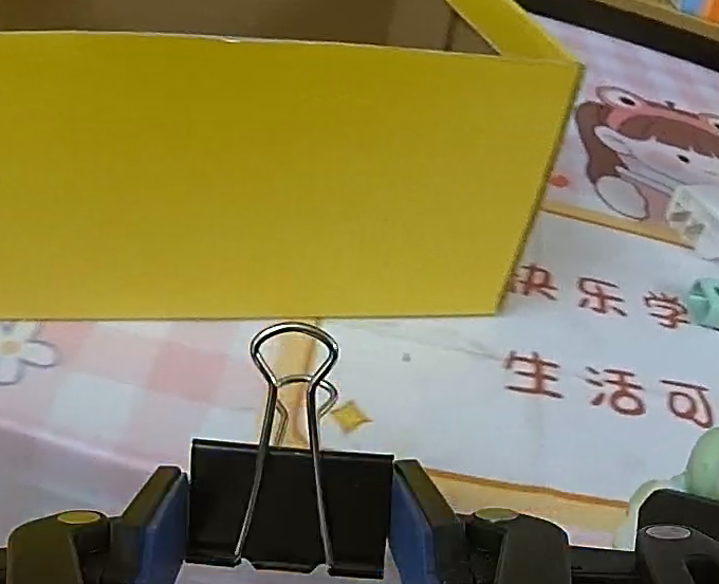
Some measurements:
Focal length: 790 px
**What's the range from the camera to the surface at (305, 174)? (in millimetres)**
266

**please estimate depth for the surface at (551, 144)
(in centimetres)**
28.4

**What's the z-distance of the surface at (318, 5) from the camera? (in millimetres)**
437

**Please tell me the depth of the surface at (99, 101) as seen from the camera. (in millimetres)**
231

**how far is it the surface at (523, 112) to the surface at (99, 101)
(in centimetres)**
14.4

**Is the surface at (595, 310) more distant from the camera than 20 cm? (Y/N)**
Y

